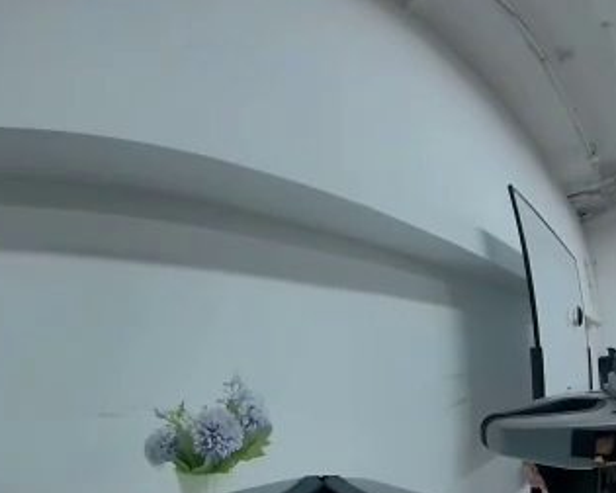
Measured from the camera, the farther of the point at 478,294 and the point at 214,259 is the point at 478,294.
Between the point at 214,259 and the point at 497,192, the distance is 132.2 centimetres.
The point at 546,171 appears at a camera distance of 249.1 centimetres.
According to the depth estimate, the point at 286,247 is 76.1 centimetres from the camera.
